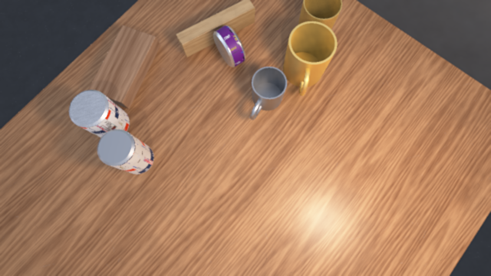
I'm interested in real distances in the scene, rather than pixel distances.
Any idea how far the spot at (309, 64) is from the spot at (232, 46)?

162mm.

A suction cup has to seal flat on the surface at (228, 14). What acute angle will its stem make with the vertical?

0°.

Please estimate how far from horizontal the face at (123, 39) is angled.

0°.

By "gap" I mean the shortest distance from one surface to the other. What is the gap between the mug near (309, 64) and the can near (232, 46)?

85mm.

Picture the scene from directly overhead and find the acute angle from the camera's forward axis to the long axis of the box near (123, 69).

23°.

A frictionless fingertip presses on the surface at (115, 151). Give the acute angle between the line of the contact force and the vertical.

0°.

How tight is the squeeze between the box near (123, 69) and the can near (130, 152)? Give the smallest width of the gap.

84mm.

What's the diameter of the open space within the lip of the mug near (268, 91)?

65mm.

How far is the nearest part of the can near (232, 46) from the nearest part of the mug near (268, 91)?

51mm.

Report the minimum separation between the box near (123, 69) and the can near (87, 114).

7mm.

